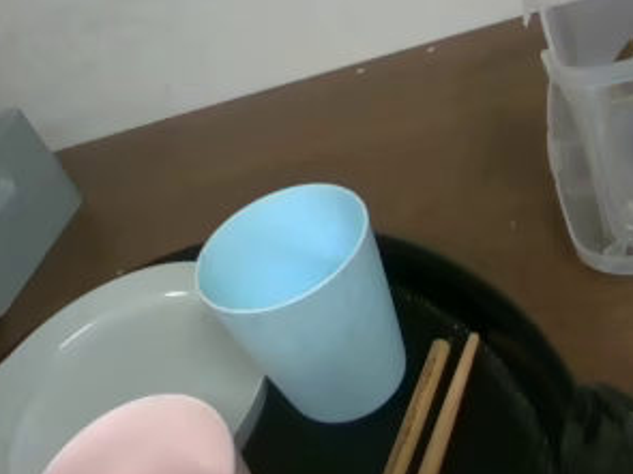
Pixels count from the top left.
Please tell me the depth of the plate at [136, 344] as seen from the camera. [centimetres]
41.3 centimetres
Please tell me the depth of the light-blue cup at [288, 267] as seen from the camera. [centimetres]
32.6 centimetres
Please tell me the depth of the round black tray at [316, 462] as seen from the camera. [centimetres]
29.3 centimetres
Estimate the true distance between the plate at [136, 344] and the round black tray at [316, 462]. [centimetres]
15.2 centimetres
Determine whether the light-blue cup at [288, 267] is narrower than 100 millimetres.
yep
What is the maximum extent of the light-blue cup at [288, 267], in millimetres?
101 millimetres
